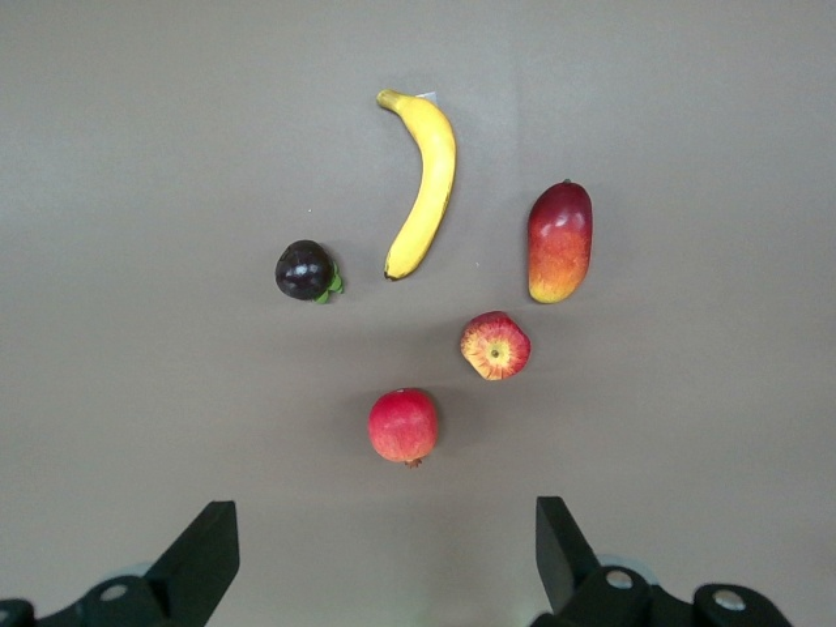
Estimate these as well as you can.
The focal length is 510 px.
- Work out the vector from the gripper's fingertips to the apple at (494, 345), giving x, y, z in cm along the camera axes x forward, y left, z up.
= (34.3, -8.3, 3.6)
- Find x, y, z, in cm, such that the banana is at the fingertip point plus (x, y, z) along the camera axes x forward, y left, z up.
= (32.9, -1.6, 25.2)
